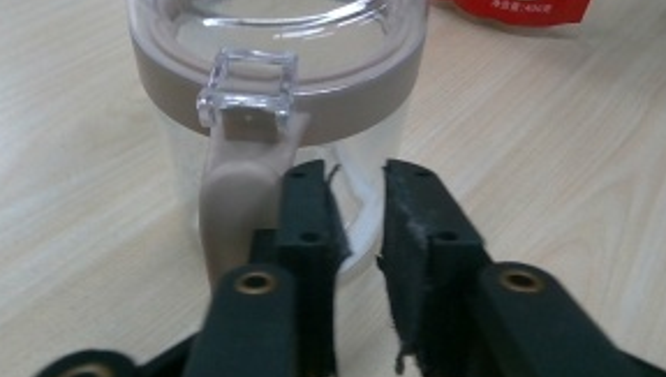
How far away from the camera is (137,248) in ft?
0.623

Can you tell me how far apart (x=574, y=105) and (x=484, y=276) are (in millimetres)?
217

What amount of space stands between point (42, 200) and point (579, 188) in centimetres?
22.7

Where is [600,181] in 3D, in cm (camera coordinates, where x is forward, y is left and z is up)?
(22.5, -11.8, 0.3)

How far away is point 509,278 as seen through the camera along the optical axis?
7.5 cm

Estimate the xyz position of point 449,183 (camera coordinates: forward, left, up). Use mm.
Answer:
(219, -50, 2)

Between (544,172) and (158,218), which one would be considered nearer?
(158,218)

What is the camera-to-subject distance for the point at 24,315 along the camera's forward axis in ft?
0.557

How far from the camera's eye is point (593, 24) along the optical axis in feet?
1.023

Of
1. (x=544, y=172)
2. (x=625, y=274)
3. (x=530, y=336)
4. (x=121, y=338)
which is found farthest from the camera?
(x=544, y=172)

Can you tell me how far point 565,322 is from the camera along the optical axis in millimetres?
65

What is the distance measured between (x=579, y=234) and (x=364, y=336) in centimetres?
9.9

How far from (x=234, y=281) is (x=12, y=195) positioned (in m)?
0.176

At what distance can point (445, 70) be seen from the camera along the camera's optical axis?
0.272 m

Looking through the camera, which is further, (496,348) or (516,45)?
(516,45)

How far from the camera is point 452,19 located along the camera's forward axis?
12.08 inches

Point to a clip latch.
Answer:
[248,89]

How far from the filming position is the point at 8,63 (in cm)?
25.8
